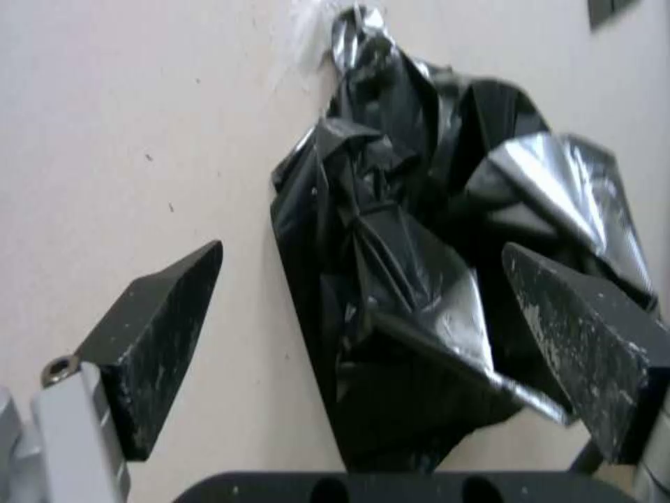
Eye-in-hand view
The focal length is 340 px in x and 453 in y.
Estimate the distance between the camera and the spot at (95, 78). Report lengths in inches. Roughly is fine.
13 inches or so.
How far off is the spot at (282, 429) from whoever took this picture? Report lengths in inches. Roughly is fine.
I'd say 18 inches.
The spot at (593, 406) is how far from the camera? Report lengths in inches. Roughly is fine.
Depth: 3 inches.
